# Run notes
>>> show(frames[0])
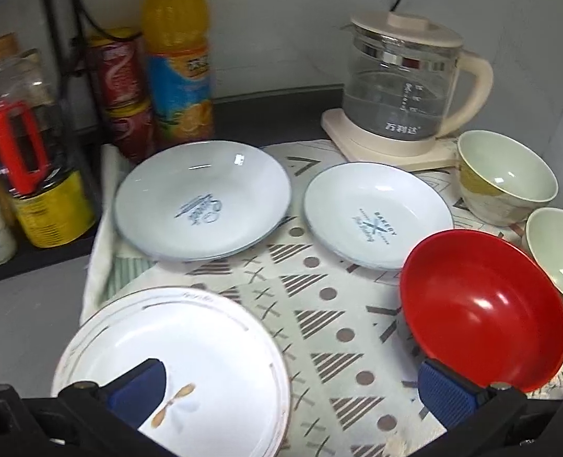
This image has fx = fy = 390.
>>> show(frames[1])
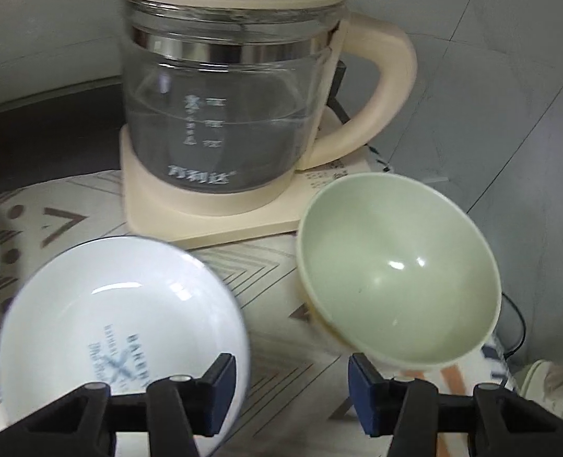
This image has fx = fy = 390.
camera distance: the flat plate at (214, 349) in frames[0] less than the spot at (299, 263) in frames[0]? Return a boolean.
true
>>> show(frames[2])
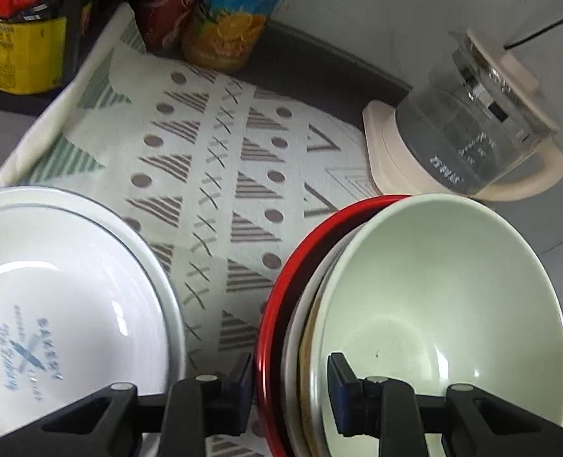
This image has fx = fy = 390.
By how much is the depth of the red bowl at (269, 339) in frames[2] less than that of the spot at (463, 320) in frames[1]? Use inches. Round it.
4 inches
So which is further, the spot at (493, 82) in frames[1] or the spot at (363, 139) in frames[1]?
the spot at (493, 82) in frames[1]
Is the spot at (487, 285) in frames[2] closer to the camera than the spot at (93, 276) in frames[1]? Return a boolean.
true
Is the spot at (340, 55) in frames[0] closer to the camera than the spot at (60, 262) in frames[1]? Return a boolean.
false
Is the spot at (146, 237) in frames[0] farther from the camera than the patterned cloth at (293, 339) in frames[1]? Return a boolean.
true
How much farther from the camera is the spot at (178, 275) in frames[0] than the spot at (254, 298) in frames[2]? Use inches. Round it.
3 inches
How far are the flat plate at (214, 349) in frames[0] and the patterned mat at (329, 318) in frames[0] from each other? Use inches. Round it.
4 inches
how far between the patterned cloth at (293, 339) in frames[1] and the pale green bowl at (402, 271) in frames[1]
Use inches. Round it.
4 inches
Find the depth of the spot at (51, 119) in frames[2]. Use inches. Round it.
10 inches
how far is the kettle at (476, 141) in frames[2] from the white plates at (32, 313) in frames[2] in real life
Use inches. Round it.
16 inches
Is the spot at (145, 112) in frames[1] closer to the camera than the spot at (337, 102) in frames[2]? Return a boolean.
true
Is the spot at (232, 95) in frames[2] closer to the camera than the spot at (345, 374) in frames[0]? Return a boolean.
false
